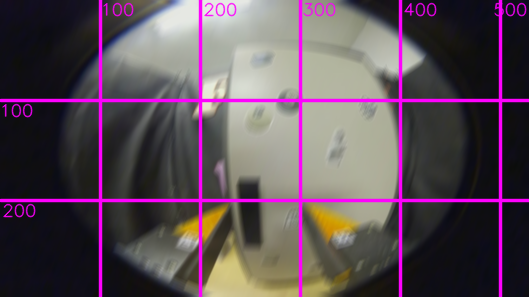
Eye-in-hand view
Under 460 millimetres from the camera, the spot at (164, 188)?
no
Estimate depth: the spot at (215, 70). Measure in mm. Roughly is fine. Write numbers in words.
seven hundred twenty-five millimetres
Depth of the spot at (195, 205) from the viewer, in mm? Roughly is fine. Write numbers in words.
seven hundred nine millimetres
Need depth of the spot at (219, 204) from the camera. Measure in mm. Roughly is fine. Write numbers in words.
six hundred ninety-two millimetres
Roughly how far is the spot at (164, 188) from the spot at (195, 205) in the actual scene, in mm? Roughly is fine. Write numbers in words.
two hundred thirty-four millimetres
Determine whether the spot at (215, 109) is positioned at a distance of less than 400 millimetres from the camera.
no
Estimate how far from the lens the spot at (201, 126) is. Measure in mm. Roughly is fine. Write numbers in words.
seven hundred seventeen millimetres
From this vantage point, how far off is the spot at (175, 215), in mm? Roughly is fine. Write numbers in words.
six hundred eighty-nine millimetres
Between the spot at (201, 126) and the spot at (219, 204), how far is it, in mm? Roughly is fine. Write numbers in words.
five hundred twenty-five millimetres
